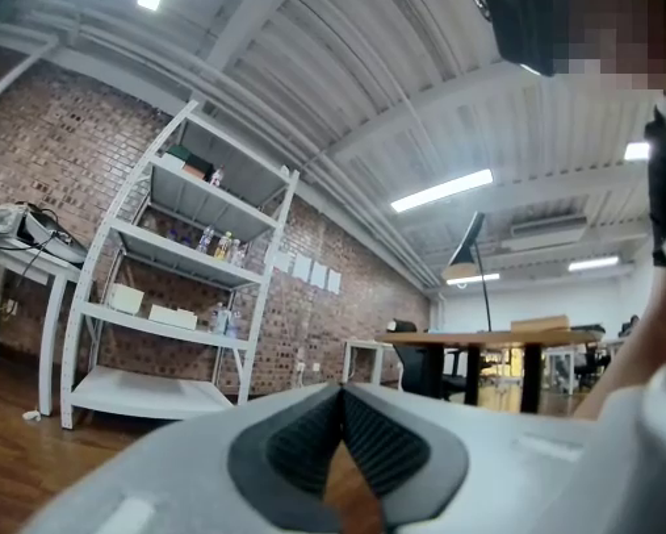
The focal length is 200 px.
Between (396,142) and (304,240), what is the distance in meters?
1.579

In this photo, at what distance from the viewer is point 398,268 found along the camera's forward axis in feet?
13.372

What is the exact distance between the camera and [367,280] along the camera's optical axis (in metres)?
3.105

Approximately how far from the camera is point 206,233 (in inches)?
41.02

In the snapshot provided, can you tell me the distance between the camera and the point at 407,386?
137.6cm

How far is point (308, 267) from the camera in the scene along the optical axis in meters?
2.242

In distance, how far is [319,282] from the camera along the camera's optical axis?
233.7cm

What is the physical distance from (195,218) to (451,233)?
3932 millimetres

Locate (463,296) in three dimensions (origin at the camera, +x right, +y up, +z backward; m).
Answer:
(3.436, -0.721, -4.672)

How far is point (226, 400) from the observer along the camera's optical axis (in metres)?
0.979

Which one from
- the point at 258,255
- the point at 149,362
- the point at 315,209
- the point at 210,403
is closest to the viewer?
the point at 210,403

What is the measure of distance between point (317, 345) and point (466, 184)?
2.361m

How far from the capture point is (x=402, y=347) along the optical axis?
156.2cm

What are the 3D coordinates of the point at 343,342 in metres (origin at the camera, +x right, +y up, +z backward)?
(0.141, -0.983, -2.454)

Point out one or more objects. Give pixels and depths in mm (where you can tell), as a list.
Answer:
- white shelf rack (174,282): 1236 mm
- brick wall (22,175)

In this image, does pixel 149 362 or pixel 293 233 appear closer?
pixel 149 362

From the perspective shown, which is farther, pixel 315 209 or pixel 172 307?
pixel 315 209

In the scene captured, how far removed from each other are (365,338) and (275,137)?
112.67 inches
